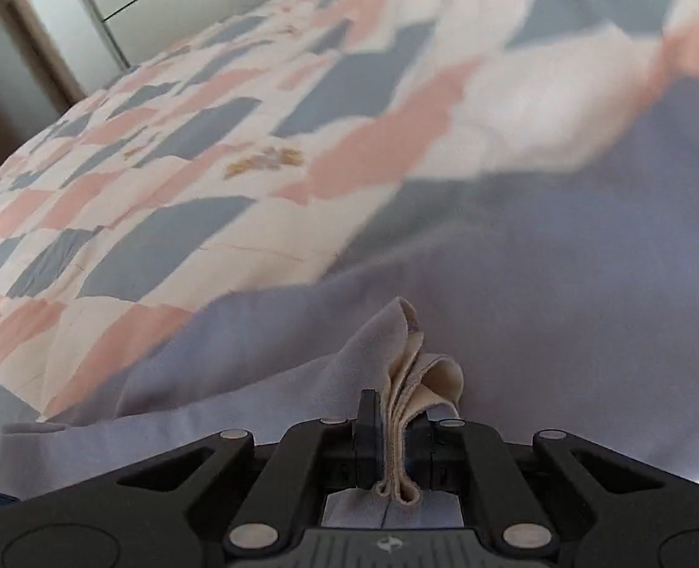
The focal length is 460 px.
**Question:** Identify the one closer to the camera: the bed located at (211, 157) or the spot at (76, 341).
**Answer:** Closer: the spot at (76, 341)

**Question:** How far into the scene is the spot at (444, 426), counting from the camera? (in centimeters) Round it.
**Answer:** Looks like 10 centimeters.

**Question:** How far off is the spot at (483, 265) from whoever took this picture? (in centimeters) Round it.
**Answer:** 19 centimeters, roughly.

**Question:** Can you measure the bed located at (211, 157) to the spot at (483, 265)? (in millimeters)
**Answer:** 375 millimeters

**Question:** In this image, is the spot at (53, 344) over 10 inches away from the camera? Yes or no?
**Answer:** yes

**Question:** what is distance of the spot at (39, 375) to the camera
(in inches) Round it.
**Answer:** The camera is 13 inches from the spot at (39, 375).

